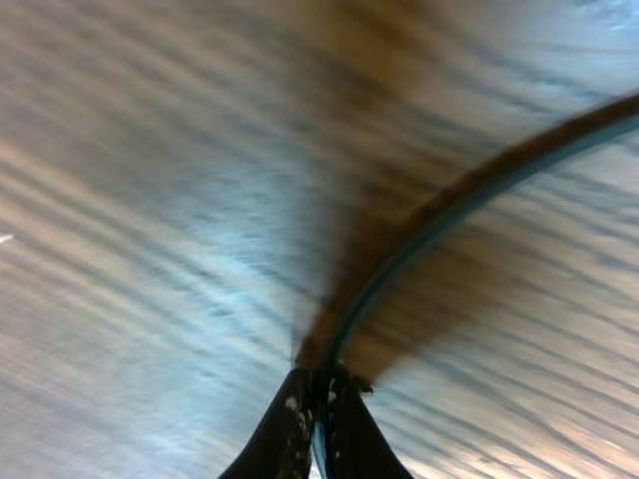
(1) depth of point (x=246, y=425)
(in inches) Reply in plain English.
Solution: The camera sees point (x=246, y=425) at a depth of 4.3in.
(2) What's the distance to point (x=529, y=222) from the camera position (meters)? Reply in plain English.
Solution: Point (x=529, y=222) appears at a camera distance of 0.069m.
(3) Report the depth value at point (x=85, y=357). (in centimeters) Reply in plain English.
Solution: The range from the camera to point (x=85, y=357) is 10.7cm.
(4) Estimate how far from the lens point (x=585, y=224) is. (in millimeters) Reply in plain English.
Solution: Measured from the camera, point (x=585, y=224) is 67mm away.
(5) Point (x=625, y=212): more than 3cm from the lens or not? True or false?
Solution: true
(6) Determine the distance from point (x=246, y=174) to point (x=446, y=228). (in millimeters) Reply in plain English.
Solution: Point (x=246, y=174) and point (x=446, y=228) sit about 35mm from each other.
